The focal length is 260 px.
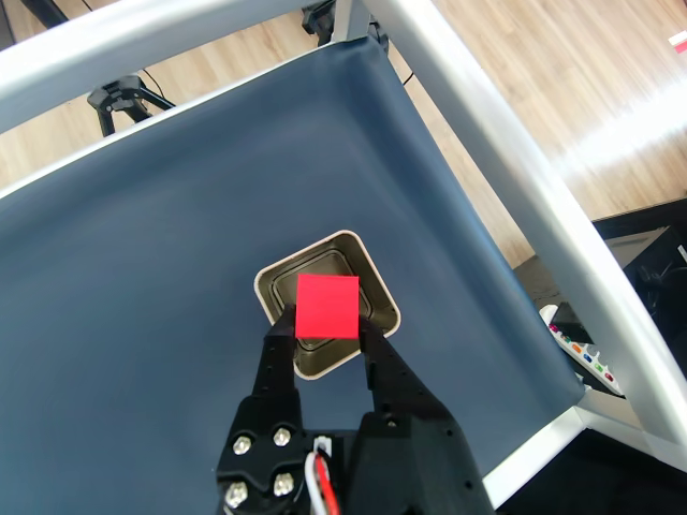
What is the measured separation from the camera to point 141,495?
209 millimetres

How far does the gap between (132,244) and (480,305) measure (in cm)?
32.5

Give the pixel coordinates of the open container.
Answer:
[377,290]

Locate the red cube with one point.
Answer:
(327, 304)

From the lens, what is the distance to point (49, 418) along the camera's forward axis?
8.14 inches

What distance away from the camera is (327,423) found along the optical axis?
233 millimetres

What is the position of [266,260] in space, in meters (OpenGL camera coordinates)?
(-0.064, -0.003, -0.244)

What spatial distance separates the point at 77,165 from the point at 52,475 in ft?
0.844

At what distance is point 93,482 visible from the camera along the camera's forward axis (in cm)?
20.6

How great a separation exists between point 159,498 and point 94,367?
0.387 feet

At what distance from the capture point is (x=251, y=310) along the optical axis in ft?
0.779

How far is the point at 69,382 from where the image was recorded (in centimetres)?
21.2

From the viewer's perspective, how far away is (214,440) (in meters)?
0.220

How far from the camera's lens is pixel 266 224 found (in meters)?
0.246

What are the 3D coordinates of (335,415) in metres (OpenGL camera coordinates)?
(0.000, -0.140, -0.234)

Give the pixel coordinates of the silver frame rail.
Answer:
[505, 172]
